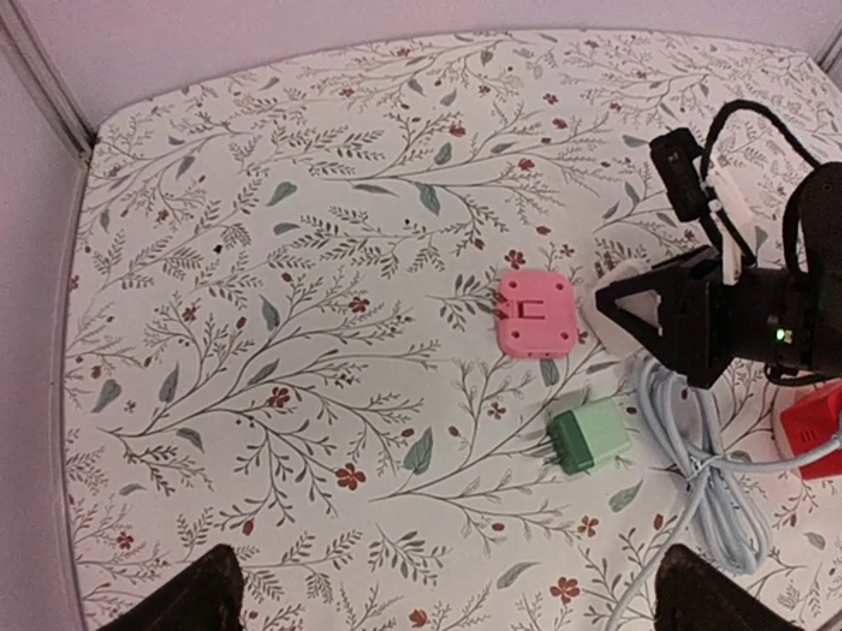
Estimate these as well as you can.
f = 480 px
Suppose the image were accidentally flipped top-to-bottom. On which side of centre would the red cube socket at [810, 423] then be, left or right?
Right.
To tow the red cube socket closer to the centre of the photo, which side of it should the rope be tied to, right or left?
Left.
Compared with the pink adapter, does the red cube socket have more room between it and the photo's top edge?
Yes.
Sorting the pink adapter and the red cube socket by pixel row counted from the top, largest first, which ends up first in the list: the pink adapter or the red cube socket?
The red cube socket.
